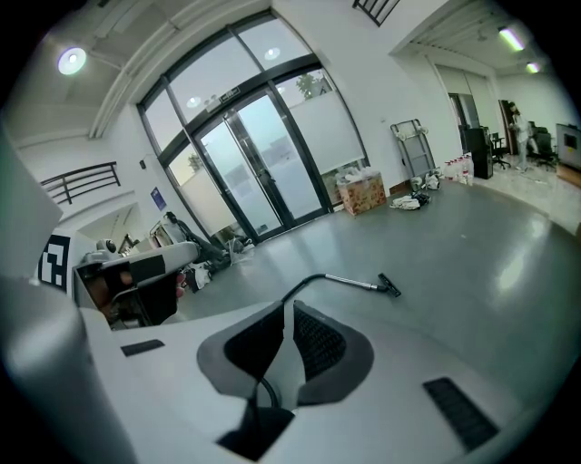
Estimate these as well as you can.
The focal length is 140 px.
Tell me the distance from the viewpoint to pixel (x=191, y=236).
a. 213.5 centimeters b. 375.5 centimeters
a. 213.5 centimeters
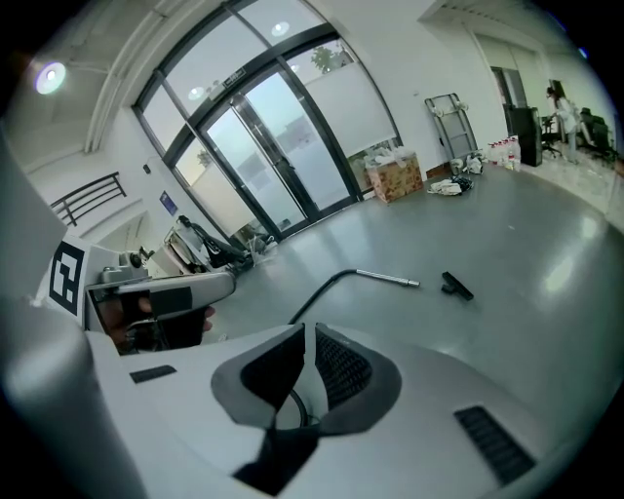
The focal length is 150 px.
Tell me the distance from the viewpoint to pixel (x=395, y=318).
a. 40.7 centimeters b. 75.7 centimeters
b. 75.7 centimeters
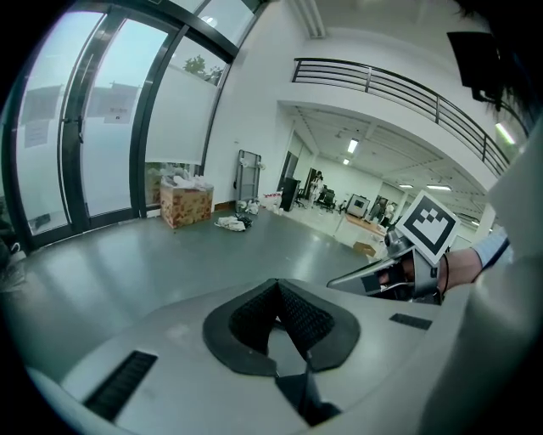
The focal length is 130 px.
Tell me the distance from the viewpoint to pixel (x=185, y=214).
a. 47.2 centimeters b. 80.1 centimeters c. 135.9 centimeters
c. 135.9 centimeters
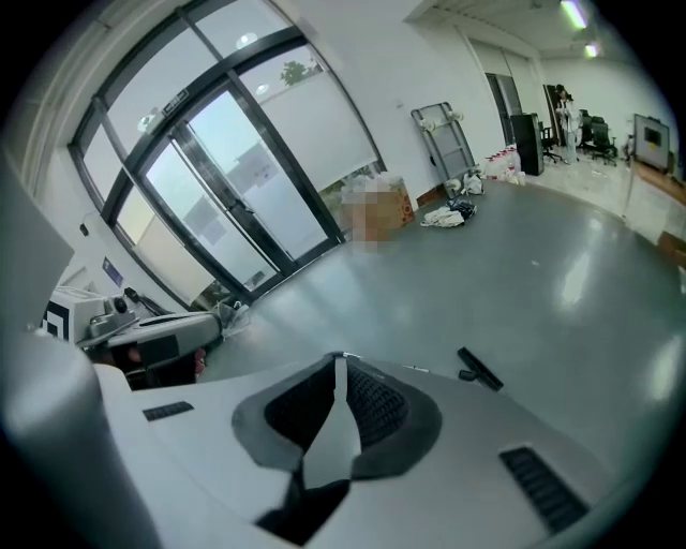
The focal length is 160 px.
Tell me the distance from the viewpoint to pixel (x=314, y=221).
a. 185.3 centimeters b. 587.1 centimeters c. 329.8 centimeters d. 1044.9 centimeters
a. 185.3 centimeters
